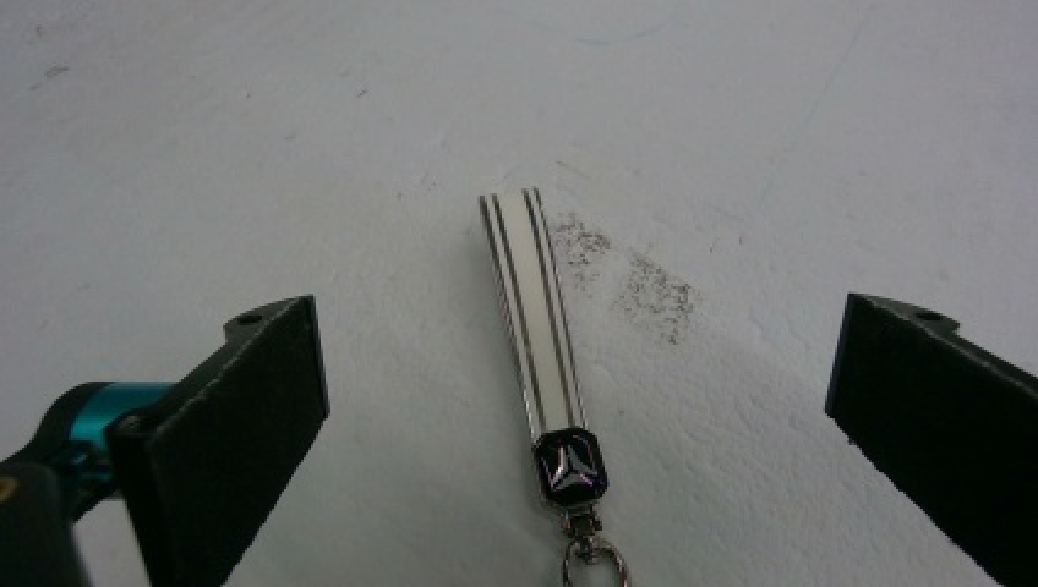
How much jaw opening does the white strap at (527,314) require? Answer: That'd be about 1.5 cm.
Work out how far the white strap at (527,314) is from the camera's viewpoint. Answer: 13.9 cm.
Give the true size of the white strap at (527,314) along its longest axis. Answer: Roughly 6.6 cm at its longest.
